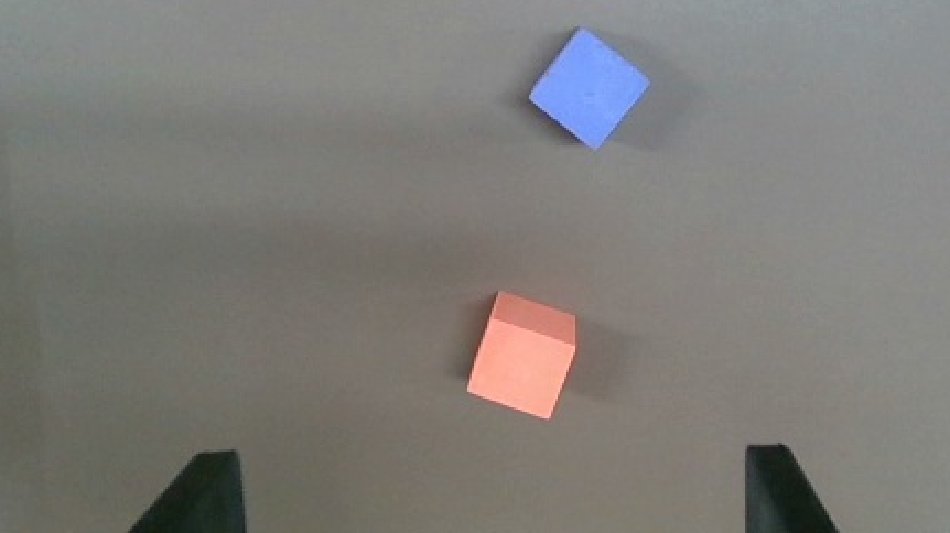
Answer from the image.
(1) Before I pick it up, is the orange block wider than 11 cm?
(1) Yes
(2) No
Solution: (2) No
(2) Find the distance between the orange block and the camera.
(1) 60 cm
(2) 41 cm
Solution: (1) 60 cm
